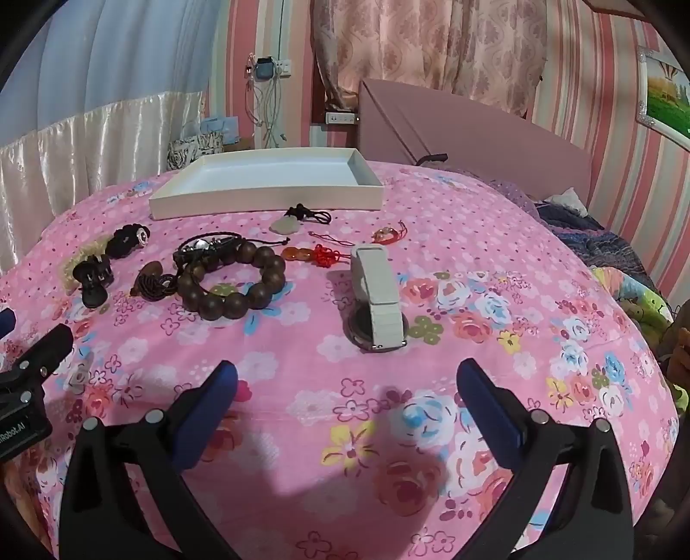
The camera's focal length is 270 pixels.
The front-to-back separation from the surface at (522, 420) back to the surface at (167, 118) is 21 inches.
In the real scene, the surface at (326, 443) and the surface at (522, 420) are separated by 4 inches, point to point.
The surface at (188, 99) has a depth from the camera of 36 inches.
